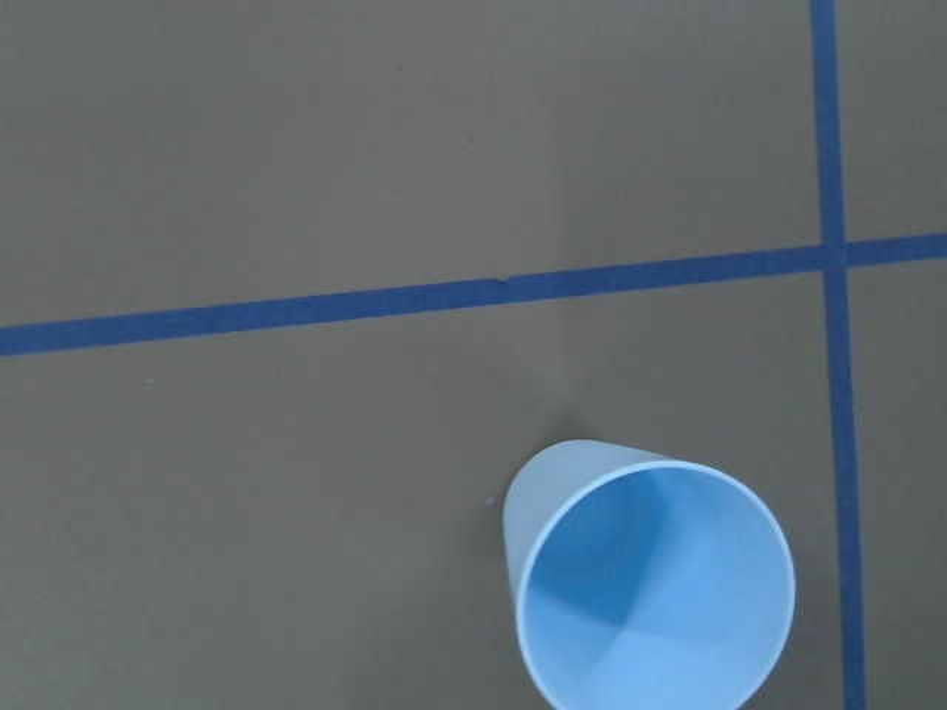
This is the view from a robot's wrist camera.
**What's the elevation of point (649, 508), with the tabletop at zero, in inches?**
0.8

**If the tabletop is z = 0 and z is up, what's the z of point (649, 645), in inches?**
2.0

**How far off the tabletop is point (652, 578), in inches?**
1.2

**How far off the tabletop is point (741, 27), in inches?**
0.0

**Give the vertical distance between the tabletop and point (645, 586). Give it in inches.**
1.2

